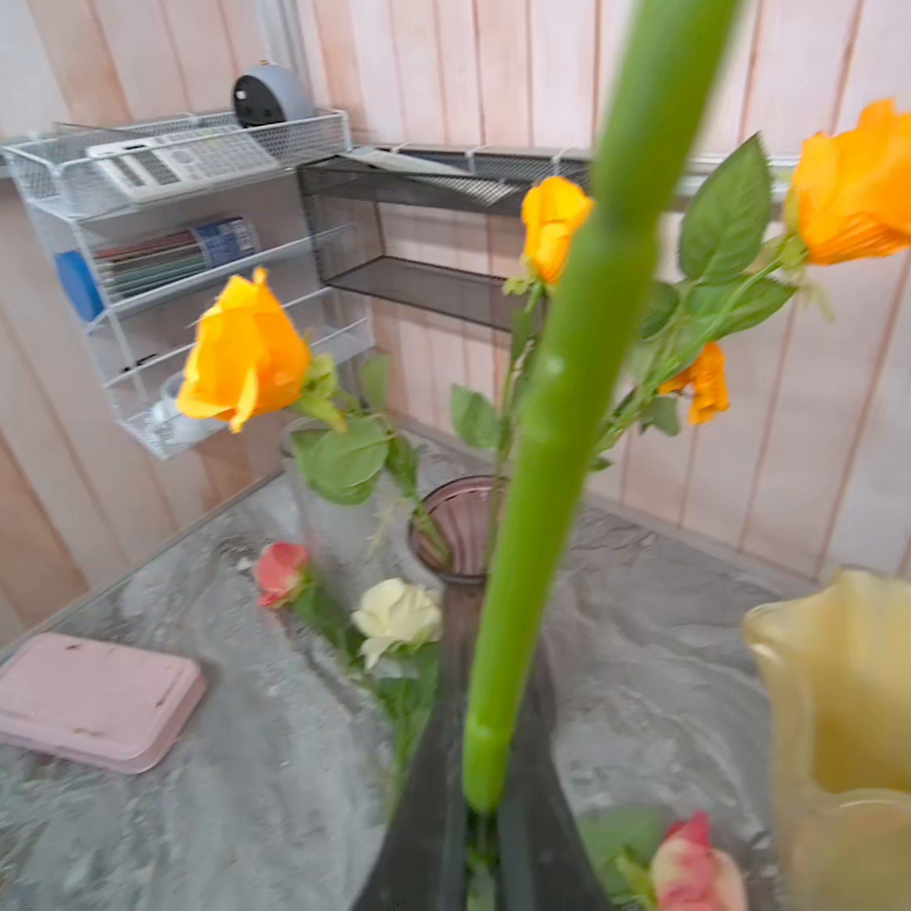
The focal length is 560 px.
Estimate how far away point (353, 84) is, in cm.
74.9
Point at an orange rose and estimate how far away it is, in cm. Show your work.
Position in the image: (873, 192)
Endpoints: (844, 132), (898, 251)
Apparent size = sqrt((898 - 844)^2 + (251 - 132)^2) = 131 px
True size ≈ 5.4 cm
Depth = focal length * true size / apparent size = 560 * 5.4 / 131 = 23.1 cm
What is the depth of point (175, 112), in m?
0.638
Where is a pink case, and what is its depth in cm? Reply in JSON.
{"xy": [89, 702], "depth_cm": 51.0}
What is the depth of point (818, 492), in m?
0.583
